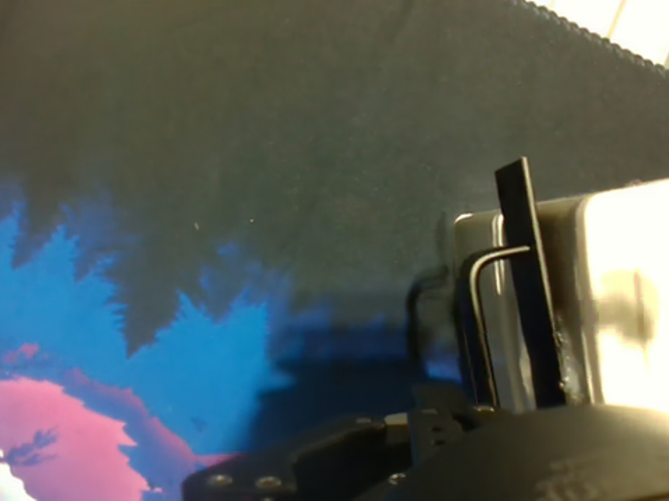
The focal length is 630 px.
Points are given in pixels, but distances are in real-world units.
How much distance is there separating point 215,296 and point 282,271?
0.152ft

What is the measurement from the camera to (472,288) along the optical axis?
0.821ft

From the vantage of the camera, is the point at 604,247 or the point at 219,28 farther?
the point at 219,28

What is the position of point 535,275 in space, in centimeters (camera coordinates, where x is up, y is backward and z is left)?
(-1.0, -24.6, -7.8)

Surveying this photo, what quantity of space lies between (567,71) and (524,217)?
0.214 metres

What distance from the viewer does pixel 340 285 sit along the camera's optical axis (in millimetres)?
412

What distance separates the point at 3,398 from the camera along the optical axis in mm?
400

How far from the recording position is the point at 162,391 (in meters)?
0.406

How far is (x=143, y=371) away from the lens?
0.405m

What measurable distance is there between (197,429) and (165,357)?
5.1 centimetres

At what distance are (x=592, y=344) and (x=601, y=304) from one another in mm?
14

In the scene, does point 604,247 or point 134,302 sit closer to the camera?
point 604,247

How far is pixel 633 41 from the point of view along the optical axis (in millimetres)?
420

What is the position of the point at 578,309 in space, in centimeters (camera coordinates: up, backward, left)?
(-2.1, -22.8, -8.8)

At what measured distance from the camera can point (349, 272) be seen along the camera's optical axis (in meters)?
0.412

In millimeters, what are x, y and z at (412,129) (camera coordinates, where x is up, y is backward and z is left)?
(79, -412, -51)

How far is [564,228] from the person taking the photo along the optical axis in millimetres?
232

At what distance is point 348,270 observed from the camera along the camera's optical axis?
1.352 ft

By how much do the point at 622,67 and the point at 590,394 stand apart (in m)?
0.274

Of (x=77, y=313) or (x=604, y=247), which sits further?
(x=77, y=313)

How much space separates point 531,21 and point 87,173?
0.994 feet
